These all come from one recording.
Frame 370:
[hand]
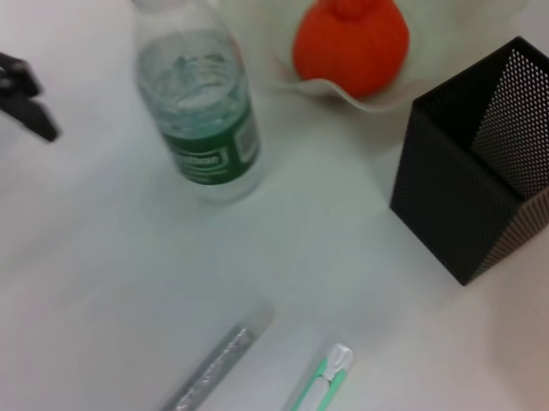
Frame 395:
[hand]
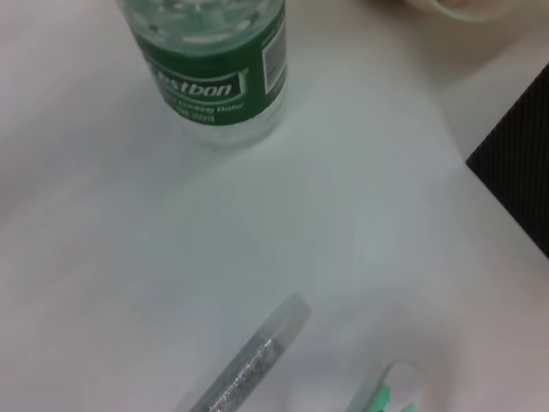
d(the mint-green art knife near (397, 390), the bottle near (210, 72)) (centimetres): 14.8
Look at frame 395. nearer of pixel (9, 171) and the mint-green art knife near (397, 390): mint-green art knife near (397, 390)
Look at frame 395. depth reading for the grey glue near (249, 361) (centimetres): 21.9
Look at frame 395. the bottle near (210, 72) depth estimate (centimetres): 18.9
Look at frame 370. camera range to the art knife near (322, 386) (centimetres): 29.8
